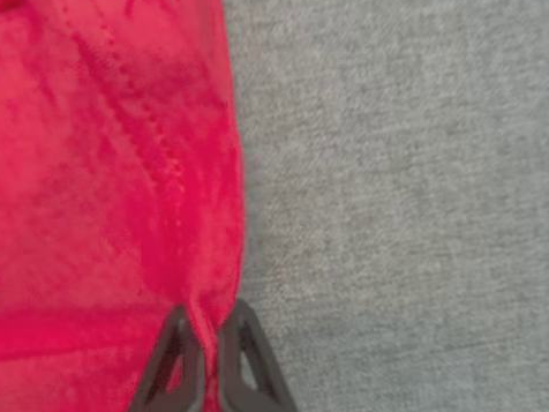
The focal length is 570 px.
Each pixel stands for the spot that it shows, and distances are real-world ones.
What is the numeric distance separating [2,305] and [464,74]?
0.330ft

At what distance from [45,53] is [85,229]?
34 millimetres

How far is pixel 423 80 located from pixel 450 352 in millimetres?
52

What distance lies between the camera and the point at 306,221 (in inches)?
4.42

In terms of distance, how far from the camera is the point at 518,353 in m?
0.112

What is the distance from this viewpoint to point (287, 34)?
116 millimetres

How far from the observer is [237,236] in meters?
0.110

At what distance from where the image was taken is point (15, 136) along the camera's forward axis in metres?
0.107

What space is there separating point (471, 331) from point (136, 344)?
64mm

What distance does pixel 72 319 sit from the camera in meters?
0.109

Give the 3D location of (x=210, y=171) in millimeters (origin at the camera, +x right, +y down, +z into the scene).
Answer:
(-13, -7, 111)

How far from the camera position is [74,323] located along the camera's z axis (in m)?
0.109

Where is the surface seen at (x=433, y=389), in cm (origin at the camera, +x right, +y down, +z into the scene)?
(3.0, 3.5, 11.1)

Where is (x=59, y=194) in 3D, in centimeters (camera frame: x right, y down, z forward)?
(-4.2, -0.3, 10.7)

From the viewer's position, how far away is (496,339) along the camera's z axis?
0.366 ft

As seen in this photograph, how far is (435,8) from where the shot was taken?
4.62 inches

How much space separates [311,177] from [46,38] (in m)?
0.058

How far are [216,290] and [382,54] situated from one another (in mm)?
55
